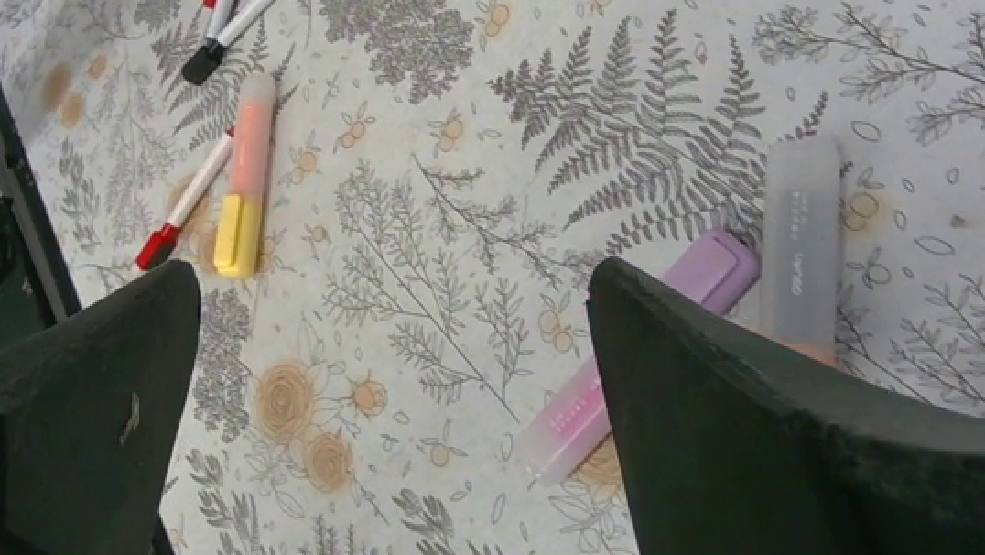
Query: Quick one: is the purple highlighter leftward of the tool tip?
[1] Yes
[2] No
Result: [2] No
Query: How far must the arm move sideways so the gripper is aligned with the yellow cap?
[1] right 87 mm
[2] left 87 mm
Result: [2] left 87 mm
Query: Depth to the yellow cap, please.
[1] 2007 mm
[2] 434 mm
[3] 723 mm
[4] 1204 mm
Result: [2] 434 mm
